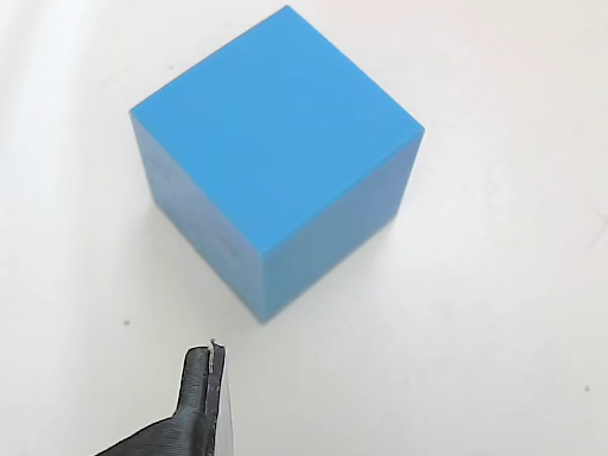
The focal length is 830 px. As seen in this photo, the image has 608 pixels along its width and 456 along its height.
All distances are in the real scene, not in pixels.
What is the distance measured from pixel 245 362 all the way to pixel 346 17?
12.1cm

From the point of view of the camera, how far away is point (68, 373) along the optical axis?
21.3cm

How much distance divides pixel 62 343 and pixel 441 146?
4.98 inches

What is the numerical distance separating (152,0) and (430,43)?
9.5 centimetres

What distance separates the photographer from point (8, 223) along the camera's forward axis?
0.230m

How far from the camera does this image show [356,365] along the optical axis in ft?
0.717

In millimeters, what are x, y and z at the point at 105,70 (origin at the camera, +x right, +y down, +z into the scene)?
(-64, -51, 253)

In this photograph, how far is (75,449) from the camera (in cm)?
20.5

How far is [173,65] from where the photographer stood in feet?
0.836

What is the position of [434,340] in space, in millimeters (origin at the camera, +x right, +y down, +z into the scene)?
(36, 31, 222)

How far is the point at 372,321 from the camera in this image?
0.224 metres

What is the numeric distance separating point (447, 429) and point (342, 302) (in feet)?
0.150

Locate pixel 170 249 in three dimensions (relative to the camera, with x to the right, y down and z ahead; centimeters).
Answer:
(-3.8, 0.6, 22.9)

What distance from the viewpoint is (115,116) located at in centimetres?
24.6

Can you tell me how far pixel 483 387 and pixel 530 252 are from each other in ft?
0.145

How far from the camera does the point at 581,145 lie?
25.1 centimetres

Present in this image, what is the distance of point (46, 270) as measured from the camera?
22.4cm
